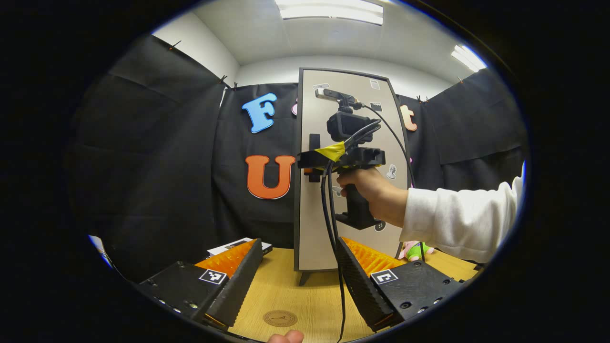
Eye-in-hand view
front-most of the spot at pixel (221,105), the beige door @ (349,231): beige door @ (349,231)
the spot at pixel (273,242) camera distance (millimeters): 828
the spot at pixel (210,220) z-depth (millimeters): 789
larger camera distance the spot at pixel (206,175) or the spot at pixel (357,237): spot at pixel (206,175)
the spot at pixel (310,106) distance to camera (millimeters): 448
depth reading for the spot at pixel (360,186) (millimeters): 225
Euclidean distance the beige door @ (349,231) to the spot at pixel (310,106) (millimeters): 469
